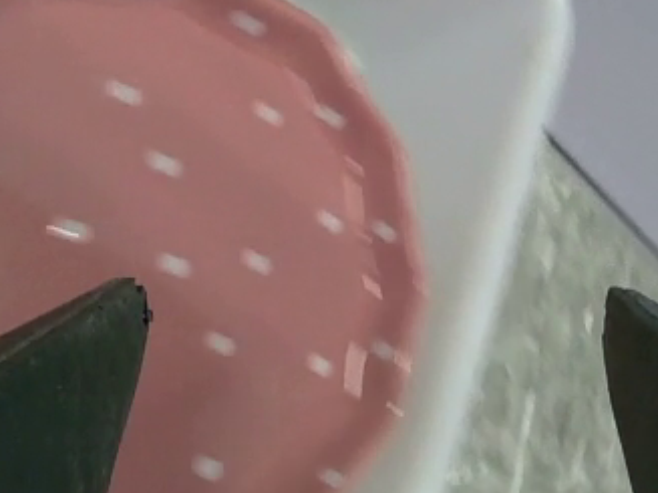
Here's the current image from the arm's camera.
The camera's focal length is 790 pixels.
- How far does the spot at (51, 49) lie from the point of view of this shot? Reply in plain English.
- The camera sees the spot at (51, 49) at a depth of 23.2 centimeters.
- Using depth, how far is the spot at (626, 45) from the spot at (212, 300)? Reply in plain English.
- A straight line from the spot at (626, 45) to the spot at (212, 300) would be 34.5 centimeters long.
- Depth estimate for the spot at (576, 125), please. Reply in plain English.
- From the lens, the spot at (576, 125) is about 56.0 centimeters away.
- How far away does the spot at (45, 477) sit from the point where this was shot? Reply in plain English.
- The z-distance from the camera to the spot at (45, 477) is 11.4 centimeters.
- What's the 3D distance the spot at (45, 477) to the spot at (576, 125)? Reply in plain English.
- The real-world distance between the spot at (45, 477) and the spot at (576, 125) is approximately 51.2 centimeters.
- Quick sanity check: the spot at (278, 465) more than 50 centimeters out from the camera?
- Nope
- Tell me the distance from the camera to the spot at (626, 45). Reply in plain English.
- Along the camera's viewing axis, the spot at (626, 45) is 47.5 centimeters out.
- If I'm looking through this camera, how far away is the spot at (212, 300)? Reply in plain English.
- Measured from the camera, the spot at (212, 300) is 25.6 centimeters away.
